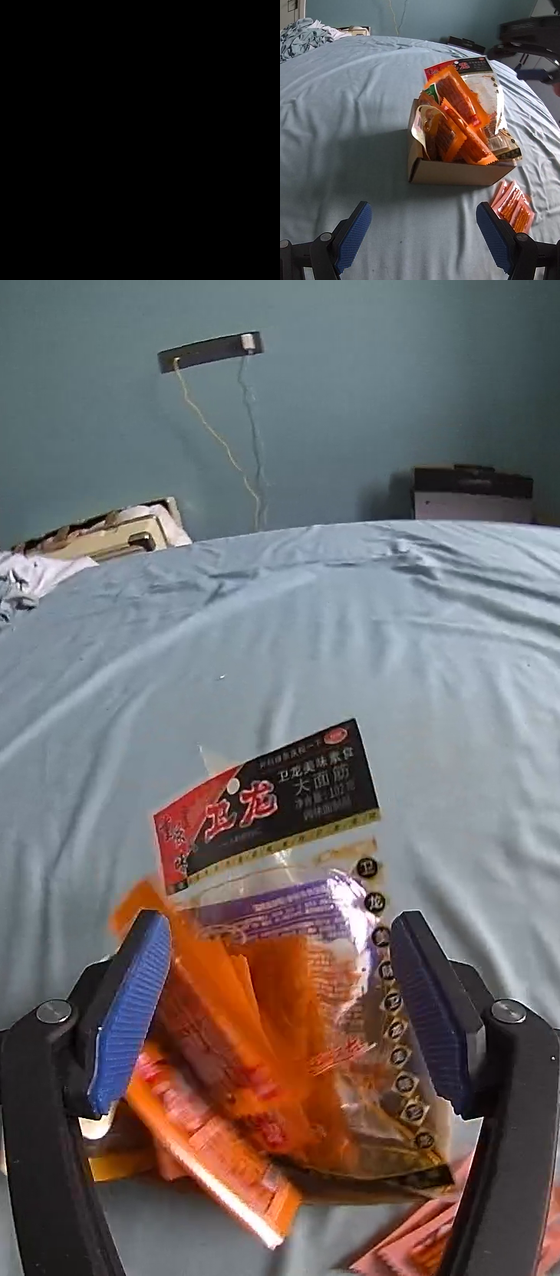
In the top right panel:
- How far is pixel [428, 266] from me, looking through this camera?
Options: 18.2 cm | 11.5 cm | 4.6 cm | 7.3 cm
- 18.2 cm
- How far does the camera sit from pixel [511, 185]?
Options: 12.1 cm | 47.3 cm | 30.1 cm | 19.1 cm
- 30.1 cm
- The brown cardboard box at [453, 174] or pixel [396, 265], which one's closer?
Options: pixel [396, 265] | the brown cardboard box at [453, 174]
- pixel [396, 265]
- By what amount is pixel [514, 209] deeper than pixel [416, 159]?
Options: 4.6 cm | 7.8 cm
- 4.6 cm
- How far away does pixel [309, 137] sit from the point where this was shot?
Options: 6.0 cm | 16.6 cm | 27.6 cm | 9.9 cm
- 27.6 cm
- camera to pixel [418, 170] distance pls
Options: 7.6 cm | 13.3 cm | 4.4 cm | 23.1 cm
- 23.1 cm
